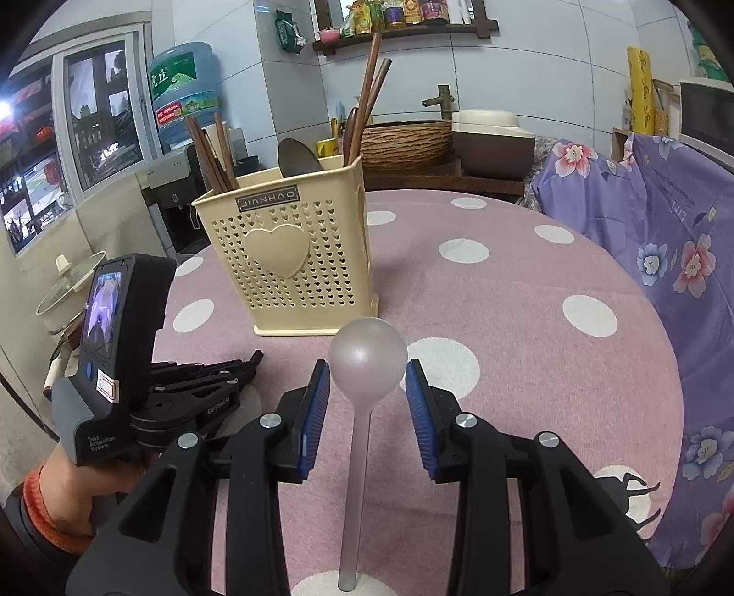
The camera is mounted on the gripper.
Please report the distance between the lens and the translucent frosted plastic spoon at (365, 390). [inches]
Roughly 4.9in.

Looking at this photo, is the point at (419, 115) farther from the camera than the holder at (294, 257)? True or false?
True.

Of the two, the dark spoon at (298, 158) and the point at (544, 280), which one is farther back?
It would be the point at (544, 280).

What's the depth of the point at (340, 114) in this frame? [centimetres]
Its depth is about 106.9cm.

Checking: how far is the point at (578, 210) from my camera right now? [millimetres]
Roughly 539mm from the viewpoint.

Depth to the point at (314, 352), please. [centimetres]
The point at (314, 352) sits about 25.7cm away.

